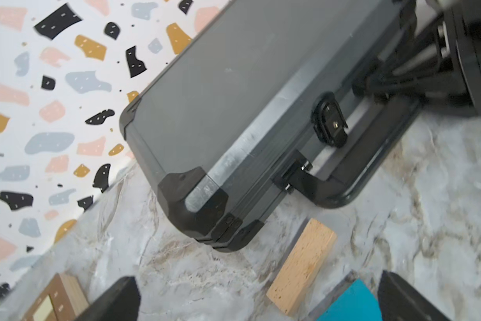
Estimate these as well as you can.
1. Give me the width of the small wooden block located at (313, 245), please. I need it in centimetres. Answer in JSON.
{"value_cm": 2.8}
